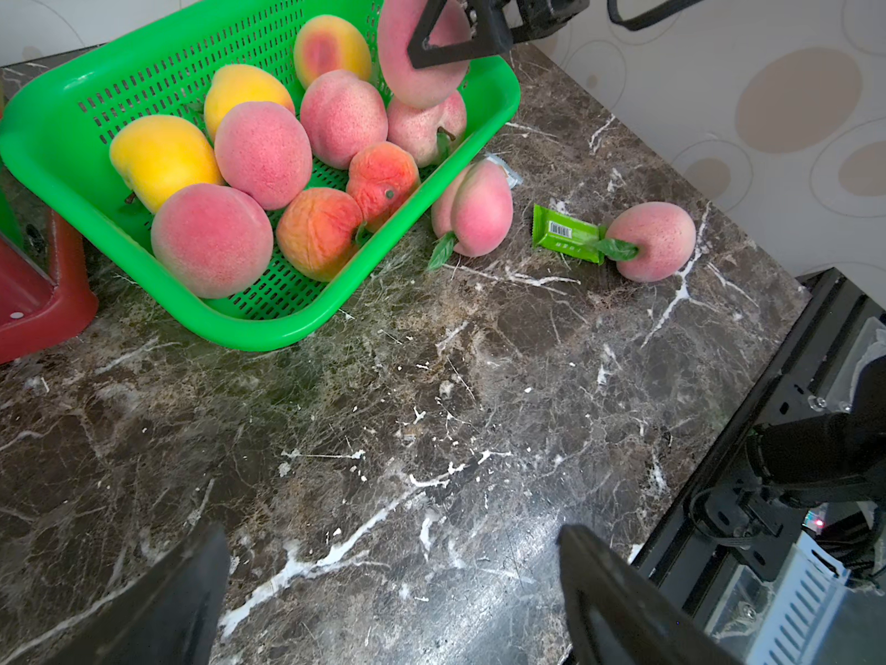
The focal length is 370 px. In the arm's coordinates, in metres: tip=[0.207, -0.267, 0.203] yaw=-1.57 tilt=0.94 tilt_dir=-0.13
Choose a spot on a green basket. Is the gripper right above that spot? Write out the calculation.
Green basket: pixel (148, 75)
Spot straight below the gripper: (344, 532)
Error right in the image ≈ -0.182 m
Error up in the image ≈ 0.315 m
Image right, in the arm's axes = (cos(yaw), sin(yaw)) = (cos(-1.57), sin(-1.57)) = (0.001, -1.000)
Image up, in the arm's axes = (-sin(yaw), cos(yaw)) = (1.000, 0.001)
Move = error right × image right + error up × image up = -0.182 × (0.001, -1.000) + 0.315 × (1.000, 0.001) = (0.315, 0.182) m
Target = tip + move = (0.207, -0.267) + (0.315, 0.182) = (0.522, -0.085) m
Length of the move = √(0.315² + 0.182²) = 0.364 m
Lined up (within 0.02 m)? 0.364 ≥ 0.02, so no
